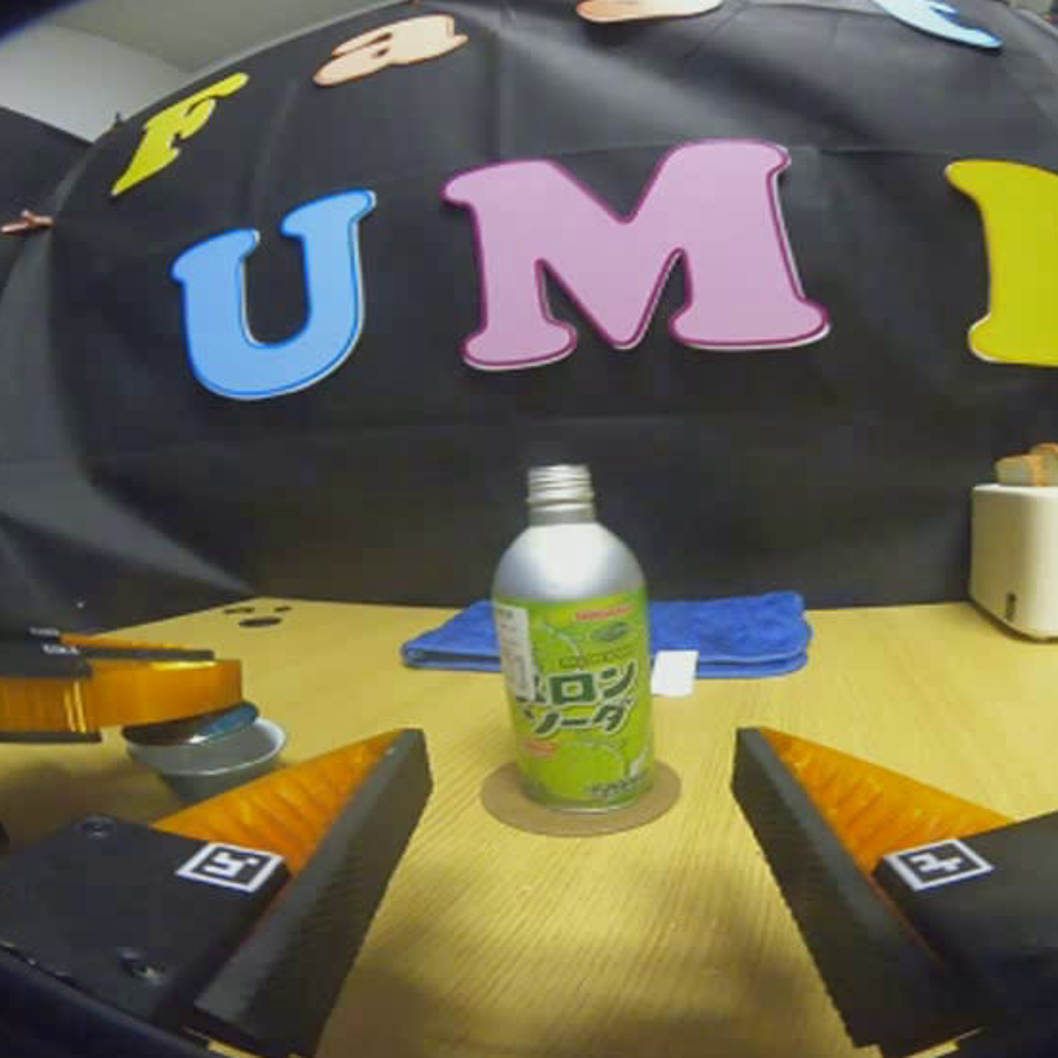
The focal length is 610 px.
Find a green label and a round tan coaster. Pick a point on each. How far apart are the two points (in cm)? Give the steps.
Green label: at (572, 643), depth ≈ 22.8 cm
Round tan coaster: at (505, 796), depth ≈ 28.1 cm
Offset in the image plane ≈ 11.3 cm
Depth offset = 28.1 − 22.8 = 5.3 cm
Straight-line distance = √(offset in the image plane² + depth offset²) = √(11.3² + 5.3²) = 12.5 cm
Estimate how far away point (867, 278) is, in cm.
49.4
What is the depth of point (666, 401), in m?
0.578
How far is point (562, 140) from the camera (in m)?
0.527
